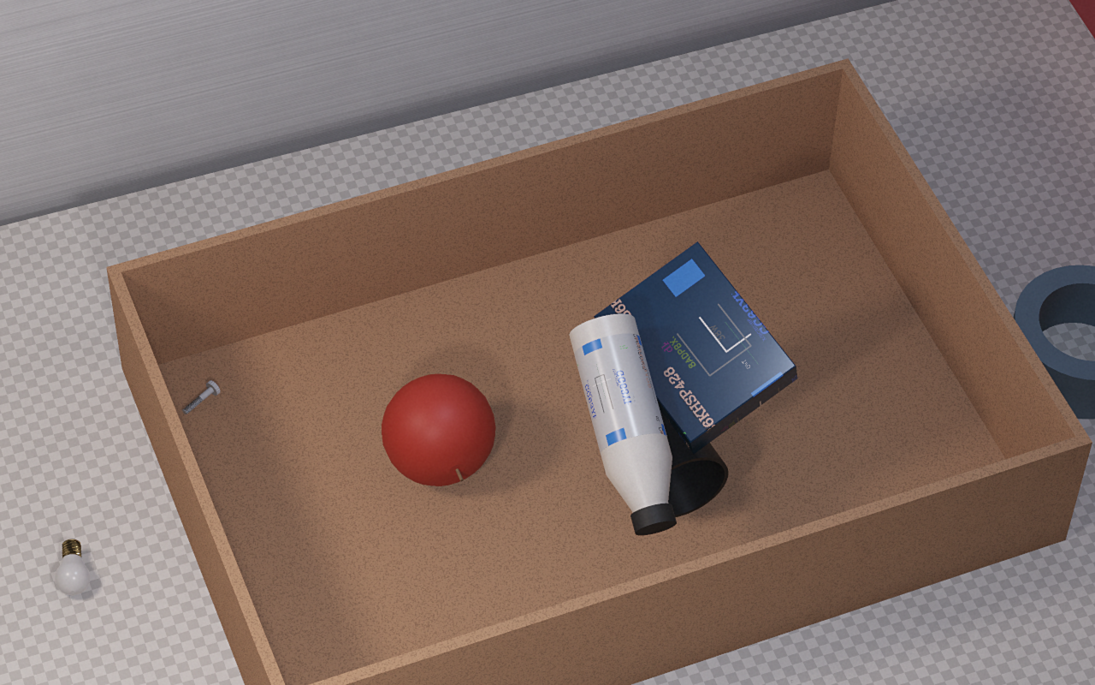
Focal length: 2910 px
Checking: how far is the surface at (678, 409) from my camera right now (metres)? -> 2.07
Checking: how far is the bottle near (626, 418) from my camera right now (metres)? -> 2.02
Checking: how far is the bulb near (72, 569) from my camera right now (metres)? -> 2.08
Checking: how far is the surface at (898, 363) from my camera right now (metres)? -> 2.23
